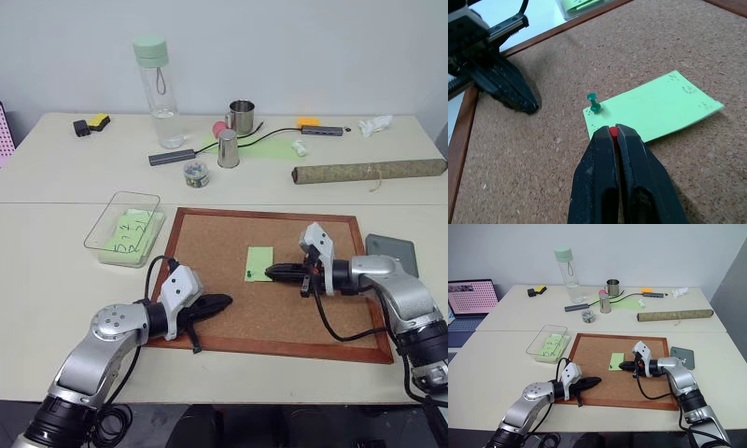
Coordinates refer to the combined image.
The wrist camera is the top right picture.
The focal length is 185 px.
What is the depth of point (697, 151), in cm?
9.9
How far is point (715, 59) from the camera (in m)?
0.13
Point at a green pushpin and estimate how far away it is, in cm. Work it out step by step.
Position in the image: (593, 104)
Edge pixels: (590, 93), (597, 112)
Apparent span = √((597 - 590)² + (112 - 93)²) = 20 px
True span ≈ 1.5 cm
Depth = focal length · true span / apparent span = 185 · 1.5 / 20 = 13.9 cm
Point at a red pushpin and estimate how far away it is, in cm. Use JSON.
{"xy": [612, 132], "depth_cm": 9.6}
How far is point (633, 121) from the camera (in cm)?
11.4
